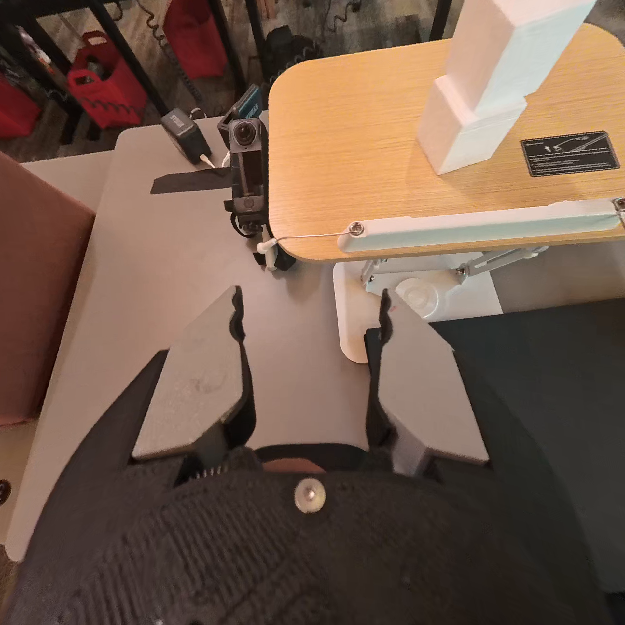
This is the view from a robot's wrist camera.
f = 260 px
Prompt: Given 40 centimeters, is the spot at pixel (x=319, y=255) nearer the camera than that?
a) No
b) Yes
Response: b) Yes

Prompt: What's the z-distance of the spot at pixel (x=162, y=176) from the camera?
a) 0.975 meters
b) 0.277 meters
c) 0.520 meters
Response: c) 0.520 meters

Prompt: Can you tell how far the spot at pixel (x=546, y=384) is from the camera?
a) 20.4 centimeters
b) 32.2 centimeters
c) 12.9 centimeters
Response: b) 32.2 centimeters

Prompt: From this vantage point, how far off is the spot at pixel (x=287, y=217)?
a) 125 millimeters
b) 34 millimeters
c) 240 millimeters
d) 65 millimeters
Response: c) 240 millimeters

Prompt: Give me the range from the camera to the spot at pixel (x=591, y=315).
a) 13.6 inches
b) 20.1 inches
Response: a) 13.6 inches

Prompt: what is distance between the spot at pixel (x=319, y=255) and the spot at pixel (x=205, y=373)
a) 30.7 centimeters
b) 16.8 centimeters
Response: b) 16.8 centimeters

